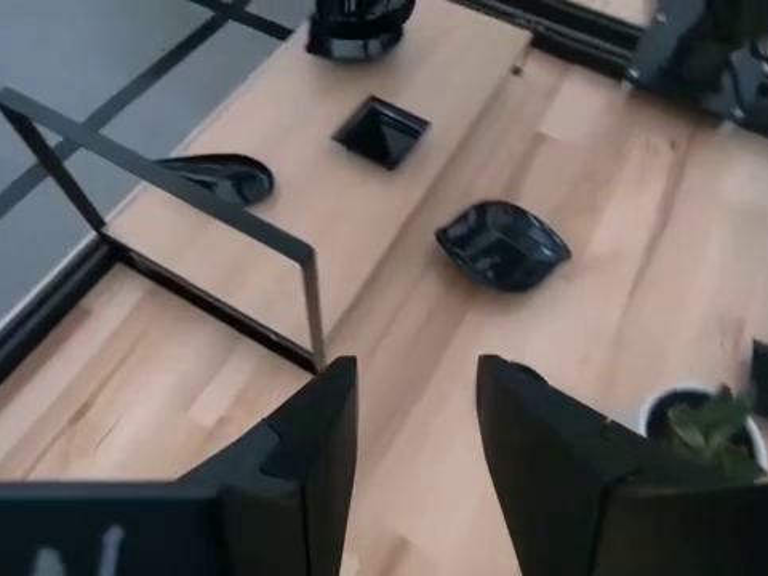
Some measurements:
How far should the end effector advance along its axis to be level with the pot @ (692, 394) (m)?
0.184
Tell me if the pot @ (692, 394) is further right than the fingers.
yes
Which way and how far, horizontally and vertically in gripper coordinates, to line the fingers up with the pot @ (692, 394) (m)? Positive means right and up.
0.188, -0.113
